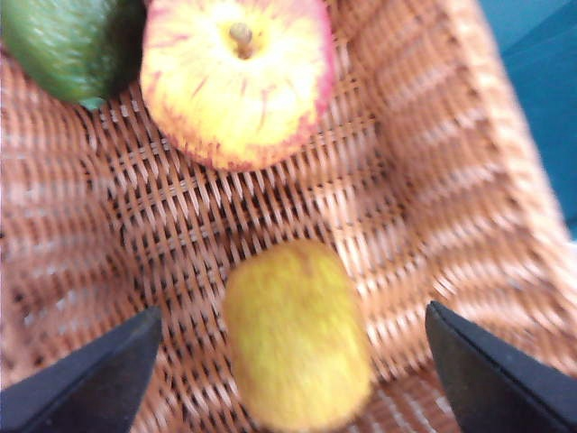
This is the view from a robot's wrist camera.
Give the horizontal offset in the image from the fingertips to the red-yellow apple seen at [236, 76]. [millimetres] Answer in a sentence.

The lateral offset of the red-yellow apple seen at [236, 76] from the gripper fingertips is 19 millimetres left.

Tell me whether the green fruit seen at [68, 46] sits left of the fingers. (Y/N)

Y

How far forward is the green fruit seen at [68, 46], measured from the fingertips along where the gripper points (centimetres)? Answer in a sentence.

Depth-wise, along the approach, the green fruit seen at [68, 46] lies in front of the fingers by 5.6 centimetres.

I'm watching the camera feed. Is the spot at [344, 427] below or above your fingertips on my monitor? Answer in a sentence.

In the image, the spot at [344, 427] is below the fingertips.

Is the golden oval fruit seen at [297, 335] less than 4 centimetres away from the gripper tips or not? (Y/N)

Y

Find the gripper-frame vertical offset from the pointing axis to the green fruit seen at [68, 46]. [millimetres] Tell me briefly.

Move the gripper 77 millimetres up.

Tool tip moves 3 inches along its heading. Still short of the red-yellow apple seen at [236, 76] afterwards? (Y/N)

N

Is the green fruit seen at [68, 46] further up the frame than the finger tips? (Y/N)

Y.

